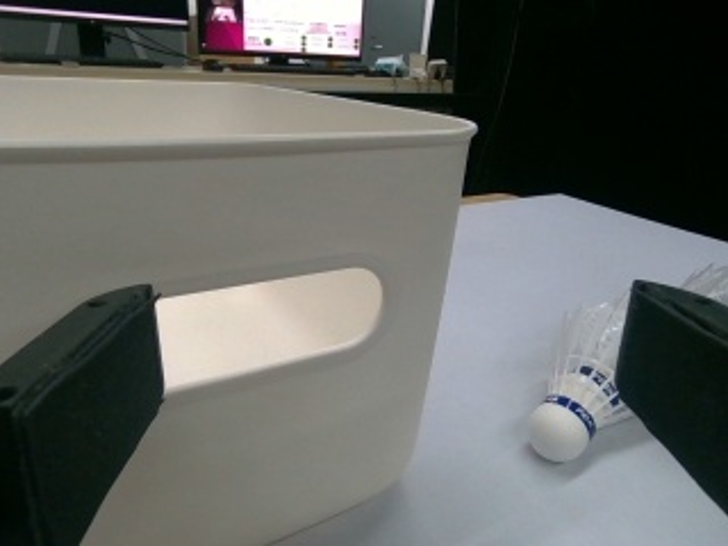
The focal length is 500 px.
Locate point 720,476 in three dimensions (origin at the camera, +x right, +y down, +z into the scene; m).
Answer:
(0.052, 0.030, 0.074)

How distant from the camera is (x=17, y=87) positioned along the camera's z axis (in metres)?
0.279

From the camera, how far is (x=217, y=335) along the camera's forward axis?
0.996 ft

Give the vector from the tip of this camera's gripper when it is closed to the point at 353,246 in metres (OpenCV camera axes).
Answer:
(-0.006, -0.015, 0.027)

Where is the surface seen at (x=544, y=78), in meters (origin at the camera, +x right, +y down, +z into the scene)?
(0.486, -0.526, 1.356)

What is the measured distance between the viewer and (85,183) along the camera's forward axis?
0.096 meters

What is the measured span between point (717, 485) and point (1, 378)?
0.099 metres

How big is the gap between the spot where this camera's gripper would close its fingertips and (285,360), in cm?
4.3

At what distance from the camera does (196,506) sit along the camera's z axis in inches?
5.77

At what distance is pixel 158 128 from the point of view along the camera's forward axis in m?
0.329

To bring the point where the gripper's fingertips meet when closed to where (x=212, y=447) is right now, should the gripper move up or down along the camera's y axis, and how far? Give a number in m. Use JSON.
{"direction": "down", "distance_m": 0.043}

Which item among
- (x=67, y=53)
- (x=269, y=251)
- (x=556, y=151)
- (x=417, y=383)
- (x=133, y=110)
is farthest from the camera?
(x=67, y=53)

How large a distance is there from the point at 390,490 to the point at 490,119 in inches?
56.53

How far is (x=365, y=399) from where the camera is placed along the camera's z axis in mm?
170

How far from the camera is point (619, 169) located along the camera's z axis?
117.1cm

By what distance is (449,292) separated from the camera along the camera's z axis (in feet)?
1.316

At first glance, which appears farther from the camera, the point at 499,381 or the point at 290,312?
the point at 290,312

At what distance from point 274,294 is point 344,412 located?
186 millimetres

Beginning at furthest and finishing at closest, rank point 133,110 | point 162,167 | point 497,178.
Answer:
point 497,178
point 133,110
point 162,167

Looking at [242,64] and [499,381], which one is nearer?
[499,381]

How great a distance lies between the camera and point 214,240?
116 millimetres

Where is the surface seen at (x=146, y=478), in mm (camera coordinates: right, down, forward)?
(-60, 57, 132)

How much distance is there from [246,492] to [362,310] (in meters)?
0.115

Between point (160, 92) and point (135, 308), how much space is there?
11.35 inches

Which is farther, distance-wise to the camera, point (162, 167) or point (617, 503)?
point (617, 503)

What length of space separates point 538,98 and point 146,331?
4.853 ft

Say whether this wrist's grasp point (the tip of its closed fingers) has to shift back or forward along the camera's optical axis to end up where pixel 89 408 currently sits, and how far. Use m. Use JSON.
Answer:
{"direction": "back", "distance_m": 0.048}
